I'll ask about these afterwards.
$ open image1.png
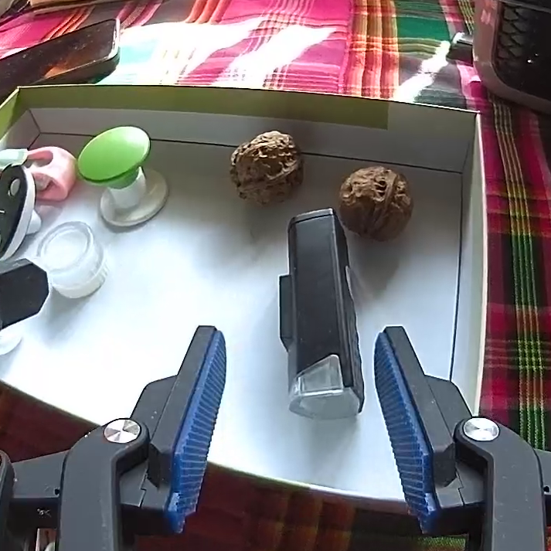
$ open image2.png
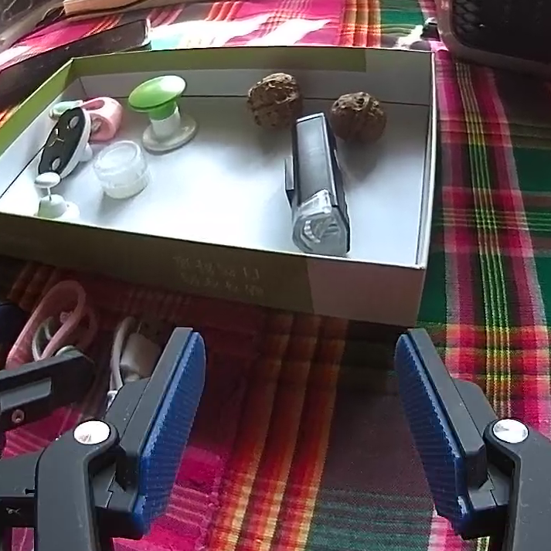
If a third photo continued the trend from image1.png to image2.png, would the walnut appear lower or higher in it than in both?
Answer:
higher
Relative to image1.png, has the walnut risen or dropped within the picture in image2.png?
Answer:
risen
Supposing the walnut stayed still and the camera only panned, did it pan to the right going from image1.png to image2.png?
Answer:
yes
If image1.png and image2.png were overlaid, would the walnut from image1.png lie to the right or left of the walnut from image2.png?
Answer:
right
